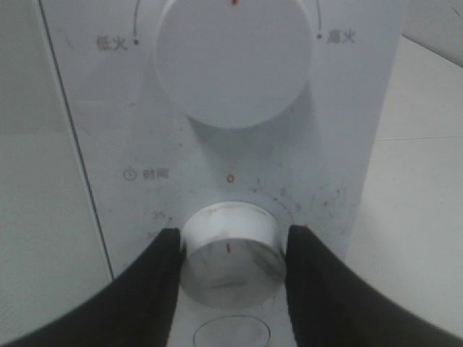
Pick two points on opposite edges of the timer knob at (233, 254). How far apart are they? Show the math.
Physical size ≈ 3.7 cm
Edge pixels: (233, 201), (233, 307)
Apparent size = 307 − 201 = 106 px
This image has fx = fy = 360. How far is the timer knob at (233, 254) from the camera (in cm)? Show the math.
Depth = focal length × physical size / apparent size = 360 × 3.7 / 106 = 12.6 cm
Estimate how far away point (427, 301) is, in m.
0.243
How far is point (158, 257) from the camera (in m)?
0.094
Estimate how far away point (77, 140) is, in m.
0.111
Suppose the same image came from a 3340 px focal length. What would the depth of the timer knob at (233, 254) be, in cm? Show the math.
Depth = focal length × physical size / apparent size = 3340 × 3.7 / 106 = 116.6 cm
